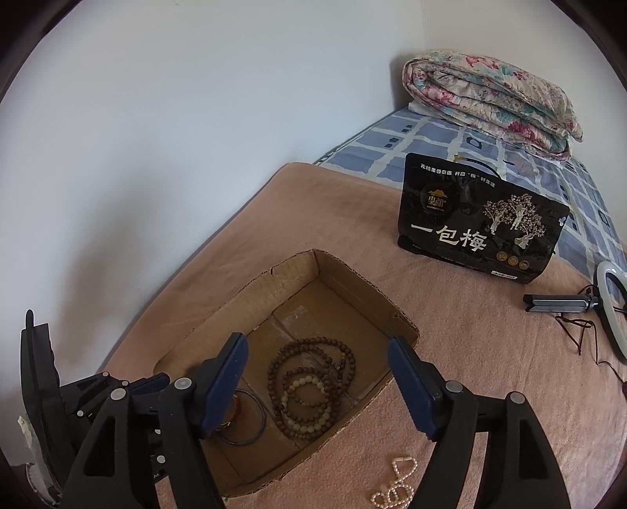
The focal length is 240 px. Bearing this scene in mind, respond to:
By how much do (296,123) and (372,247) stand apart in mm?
344

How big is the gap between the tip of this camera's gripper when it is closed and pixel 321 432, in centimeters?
15.4

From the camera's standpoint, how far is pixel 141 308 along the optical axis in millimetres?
353

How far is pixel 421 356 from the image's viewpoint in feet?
0.82

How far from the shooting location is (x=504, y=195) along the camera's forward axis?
0.21 meters

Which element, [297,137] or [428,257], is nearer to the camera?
[428,257]

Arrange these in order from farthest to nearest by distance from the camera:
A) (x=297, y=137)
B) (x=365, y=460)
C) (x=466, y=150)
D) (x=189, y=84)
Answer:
(x=466, y=150), (x=297, y=137), (x=189, y=84), (x=365, y=460)

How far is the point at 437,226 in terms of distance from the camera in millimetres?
286

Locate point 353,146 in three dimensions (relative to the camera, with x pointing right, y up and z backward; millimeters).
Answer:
(105, 347, -597)

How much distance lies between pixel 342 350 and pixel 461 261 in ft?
0.69

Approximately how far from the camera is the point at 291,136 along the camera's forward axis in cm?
47.9

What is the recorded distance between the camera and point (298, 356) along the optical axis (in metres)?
0.27

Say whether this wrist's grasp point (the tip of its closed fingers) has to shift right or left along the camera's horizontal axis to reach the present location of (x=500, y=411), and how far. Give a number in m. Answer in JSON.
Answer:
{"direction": "right", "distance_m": 0.068}

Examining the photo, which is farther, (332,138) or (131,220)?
(332,138)

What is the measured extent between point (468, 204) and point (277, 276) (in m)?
0.26

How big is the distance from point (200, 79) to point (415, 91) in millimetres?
774

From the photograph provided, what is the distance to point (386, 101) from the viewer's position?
2.355 feet

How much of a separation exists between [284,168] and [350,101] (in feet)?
1.08

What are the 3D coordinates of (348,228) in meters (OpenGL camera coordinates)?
(0.053, 0.070, -0.384)

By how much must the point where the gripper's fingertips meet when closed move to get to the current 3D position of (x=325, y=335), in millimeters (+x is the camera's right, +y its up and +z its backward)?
(10, -39, -149)

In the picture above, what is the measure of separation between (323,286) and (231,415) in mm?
201

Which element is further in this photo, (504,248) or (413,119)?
(413,119)

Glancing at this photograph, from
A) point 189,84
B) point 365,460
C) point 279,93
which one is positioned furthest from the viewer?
point 279,93

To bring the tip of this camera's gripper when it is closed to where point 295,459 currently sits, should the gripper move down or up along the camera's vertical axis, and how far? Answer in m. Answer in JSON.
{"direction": "down", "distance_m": 0.140}

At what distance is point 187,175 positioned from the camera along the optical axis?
33.5 centimetres

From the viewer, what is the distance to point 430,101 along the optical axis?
0.66m

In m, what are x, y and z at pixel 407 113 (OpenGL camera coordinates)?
(0.364, 0.631, -0.755)
